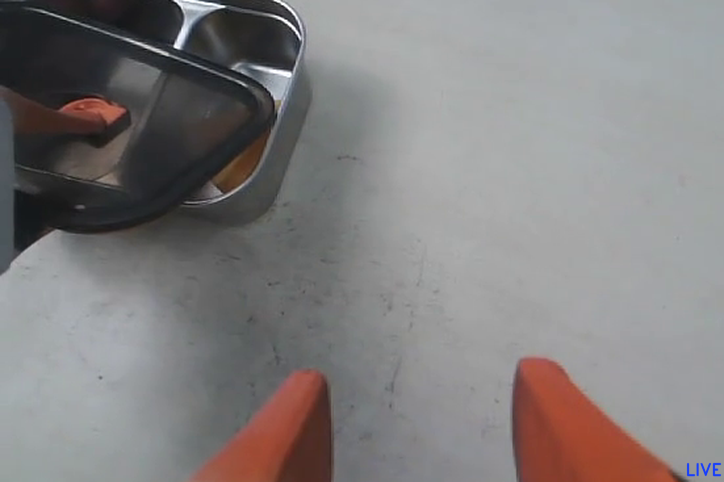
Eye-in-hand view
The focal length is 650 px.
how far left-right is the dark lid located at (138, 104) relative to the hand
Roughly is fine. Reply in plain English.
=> Close to 16 cm to the left.
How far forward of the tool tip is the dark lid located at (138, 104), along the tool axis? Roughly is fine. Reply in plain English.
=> 28 cm along the approach axis.
